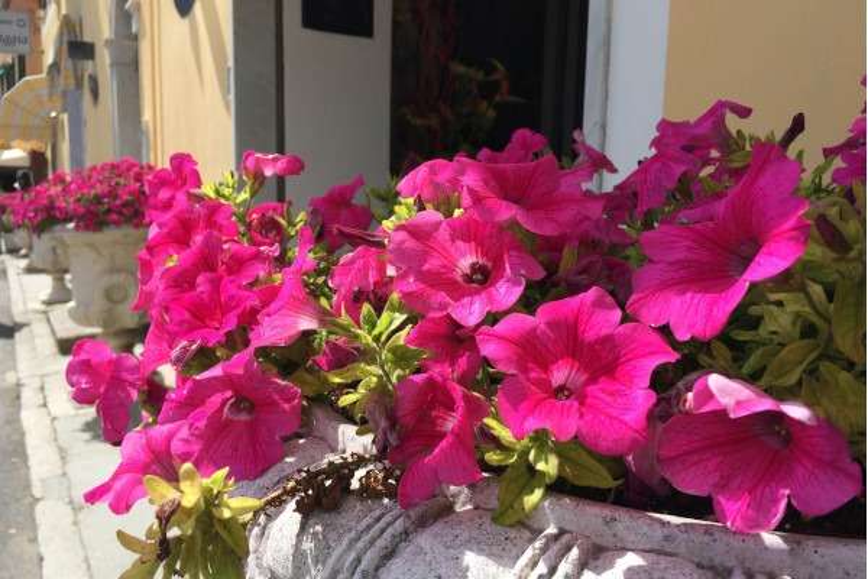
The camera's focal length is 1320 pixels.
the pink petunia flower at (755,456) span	3.0 inches
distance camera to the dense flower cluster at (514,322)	20.8 inches
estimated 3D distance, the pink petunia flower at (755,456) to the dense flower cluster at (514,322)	4.2 inches
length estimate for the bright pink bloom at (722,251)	3.3 inches
